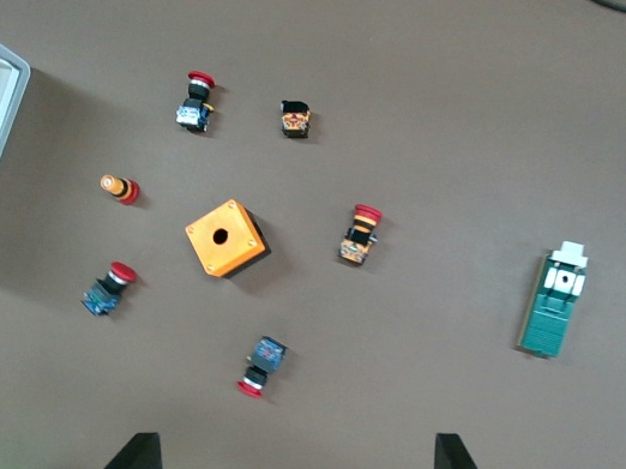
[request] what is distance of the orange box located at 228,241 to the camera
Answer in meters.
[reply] 0.60 meters
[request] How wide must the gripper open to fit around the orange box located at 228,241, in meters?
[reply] 0.09 meters
